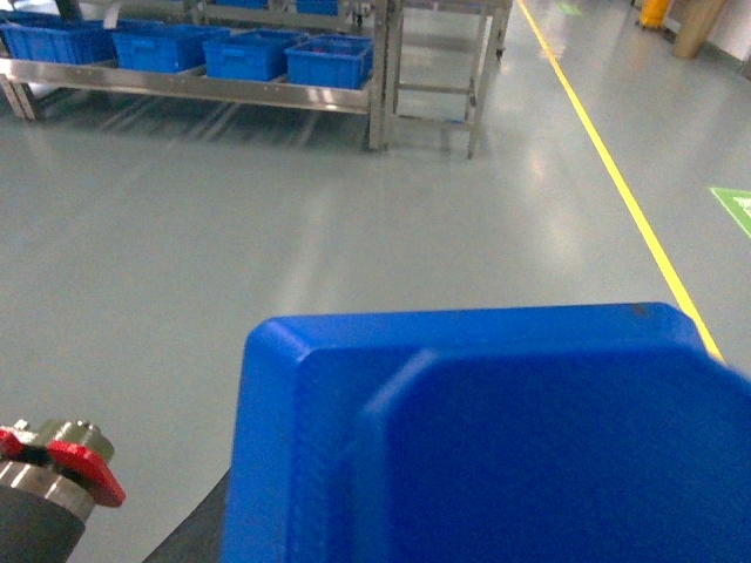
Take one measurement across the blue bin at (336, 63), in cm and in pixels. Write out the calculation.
Physical size ≈ 39.8 cm
Edges: (288, 59), (369, 67)
Size in pixels = sqrt((369 - 288)^2 + (67 - 59)^2) = 81 px
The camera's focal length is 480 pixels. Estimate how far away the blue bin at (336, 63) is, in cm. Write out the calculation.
Distance = focal length * physical size / size in pixels = 480 * 39.8 / 81 = 235.9 cm
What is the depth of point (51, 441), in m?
0.353
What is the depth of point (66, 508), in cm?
37.2
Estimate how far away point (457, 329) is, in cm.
7.1
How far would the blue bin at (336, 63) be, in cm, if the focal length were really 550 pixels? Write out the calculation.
Distance = focal length * physical size / size in pixels = 550 * 39.8 / 81 = 270.2 cm
